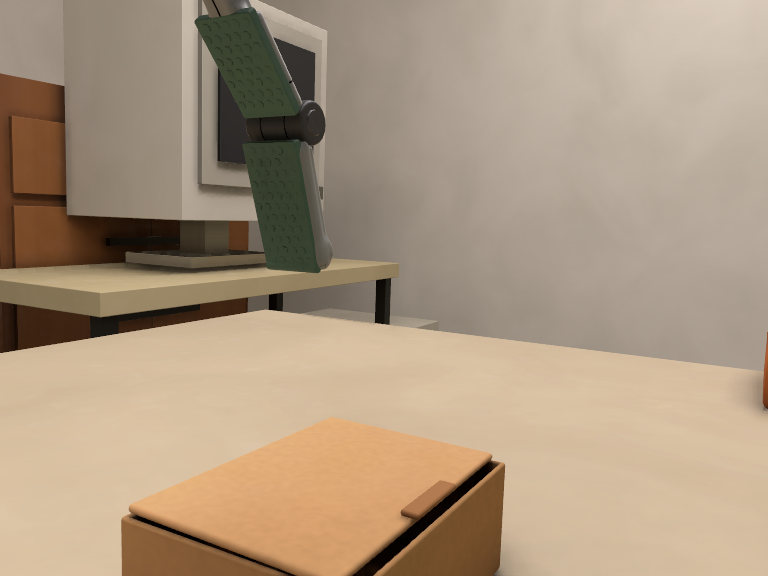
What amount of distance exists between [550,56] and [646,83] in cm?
37.9

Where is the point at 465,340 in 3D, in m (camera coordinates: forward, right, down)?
(1.050, 0.127, 0.082)

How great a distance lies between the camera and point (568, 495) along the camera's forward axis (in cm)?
47.2

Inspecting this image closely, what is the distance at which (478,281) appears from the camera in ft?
9.265

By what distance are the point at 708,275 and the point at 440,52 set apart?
1.382 meters

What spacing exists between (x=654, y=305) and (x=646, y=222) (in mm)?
307

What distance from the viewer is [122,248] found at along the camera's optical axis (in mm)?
2033

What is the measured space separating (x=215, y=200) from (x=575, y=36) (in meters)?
1.592

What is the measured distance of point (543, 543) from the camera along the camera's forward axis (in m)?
0.401

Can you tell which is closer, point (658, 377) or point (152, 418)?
point (152, 418)

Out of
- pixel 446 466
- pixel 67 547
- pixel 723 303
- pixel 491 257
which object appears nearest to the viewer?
pixel 446 466

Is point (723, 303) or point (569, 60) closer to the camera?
point (723, 303)

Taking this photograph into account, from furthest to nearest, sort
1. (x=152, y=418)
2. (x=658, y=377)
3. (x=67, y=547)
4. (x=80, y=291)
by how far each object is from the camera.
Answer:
(x=80, y=291)
(x=658, y=377)
(x=152, y=418)
(x=67, y=547)

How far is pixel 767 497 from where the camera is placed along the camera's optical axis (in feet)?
1.573

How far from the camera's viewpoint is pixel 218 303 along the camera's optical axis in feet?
7.911

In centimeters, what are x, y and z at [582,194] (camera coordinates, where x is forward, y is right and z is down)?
(258.6, 76.0, -35.8)

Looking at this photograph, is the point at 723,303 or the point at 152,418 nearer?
the point at 152,418

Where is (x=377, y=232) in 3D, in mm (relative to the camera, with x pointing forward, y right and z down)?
(3046, -29, -250)

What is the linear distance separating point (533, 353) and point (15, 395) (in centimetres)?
65.1

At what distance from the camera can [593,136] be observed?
254.9 centimetres

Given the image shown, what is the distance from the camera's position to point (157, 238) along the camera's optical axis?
2.108 metres

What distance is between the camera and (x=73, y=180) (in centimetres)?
183.1

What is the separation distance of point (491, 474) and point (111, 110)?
1674mm
